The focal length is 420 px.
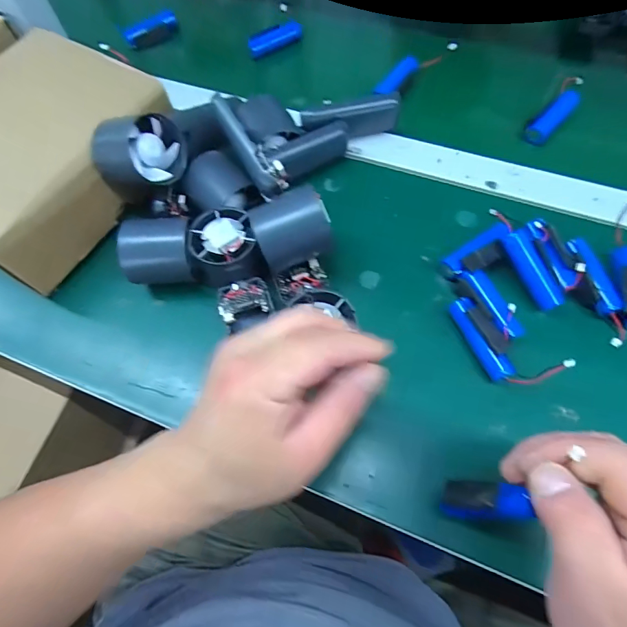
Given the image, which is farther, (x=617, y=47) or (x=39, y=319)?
(x=617, y=47)

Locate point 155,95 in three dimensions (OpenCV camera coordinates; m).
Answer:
(-0.141, -0.193, 0.369)

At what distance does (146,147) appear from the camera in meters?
0.330

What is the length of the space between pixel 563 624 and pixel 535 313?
0.228 meters

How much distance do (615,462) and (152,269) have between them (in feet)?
1.044

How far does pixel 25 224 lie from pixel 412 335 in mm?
322

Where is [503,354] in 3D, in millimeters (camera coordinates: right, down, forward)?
(139, 30, 304)

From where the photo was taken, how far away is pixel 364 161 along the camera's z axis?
1.363 ft

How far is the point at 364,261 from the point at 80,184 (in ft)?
0.809

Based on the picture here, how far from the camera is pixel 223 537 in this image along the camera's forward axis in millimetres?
379

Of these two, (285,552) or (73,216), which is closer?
(73,216)

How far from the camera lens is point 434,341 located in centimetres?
35.3

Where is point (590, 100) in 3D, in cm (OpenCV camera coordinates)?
(34.8, -26.8, 52.1)

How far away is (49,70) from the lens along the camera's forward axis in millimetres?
392

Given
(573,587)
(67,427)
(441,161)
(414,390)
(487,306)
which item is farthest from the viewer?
(67,427)

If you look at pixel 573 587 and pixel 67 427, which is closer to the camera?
pixel 573 587

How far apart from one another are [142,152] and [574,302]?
36.2 cm

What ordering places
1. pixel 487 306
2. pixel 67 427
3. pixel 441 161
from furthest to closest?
pixel 67 427 → pixel 441 161 → pixel 487 306

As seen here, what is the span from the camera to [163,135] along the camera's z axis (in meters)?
0.342

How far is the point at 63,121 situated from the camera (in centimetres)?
39.5

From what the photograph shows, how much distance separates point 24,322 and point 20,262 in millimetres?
69

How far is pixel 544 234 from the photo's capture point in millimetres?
337

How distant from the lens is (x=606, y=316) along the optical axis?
1.044ft
